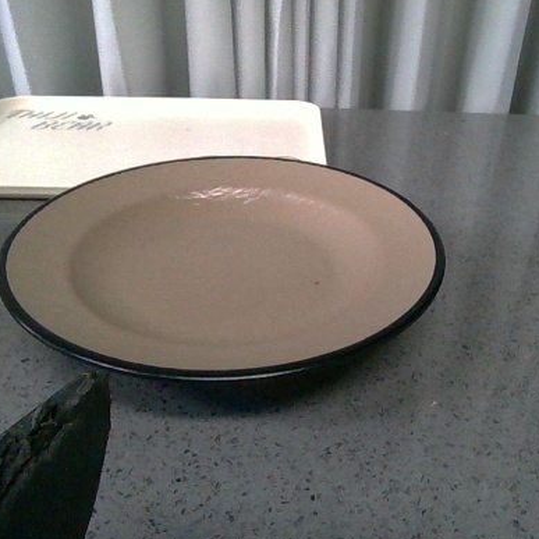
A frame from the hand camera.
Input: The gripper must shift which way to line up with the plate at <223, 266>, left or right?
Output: left
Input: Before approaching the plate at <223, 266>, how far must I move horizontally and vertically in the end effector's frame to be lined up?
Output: It's 4 centimeters to the left and 9 centimeters down.
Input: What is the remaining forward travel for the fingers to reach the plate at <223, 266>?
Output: Around 20 centimeters to go.
